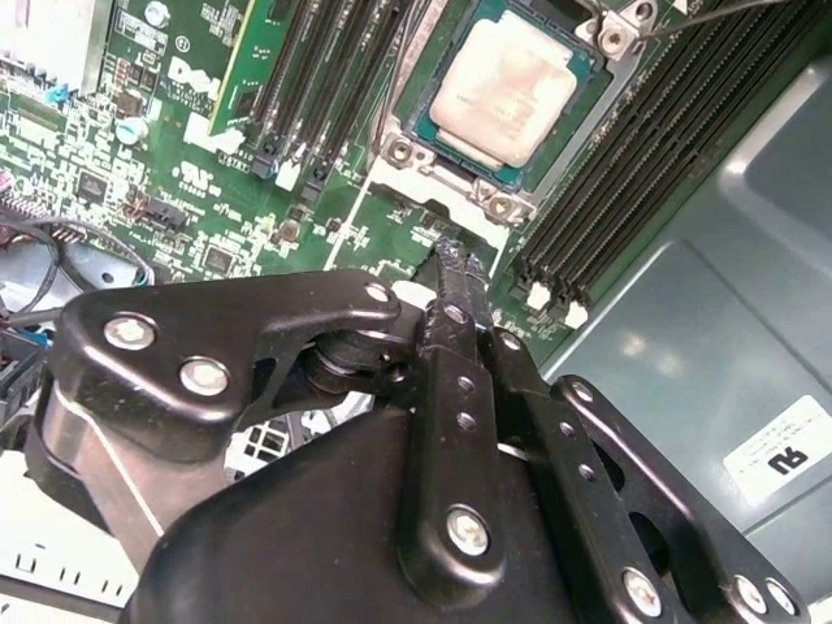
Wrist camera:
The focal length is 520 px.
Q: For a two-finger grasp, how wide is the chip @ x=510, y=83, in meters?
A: 0.043 meters
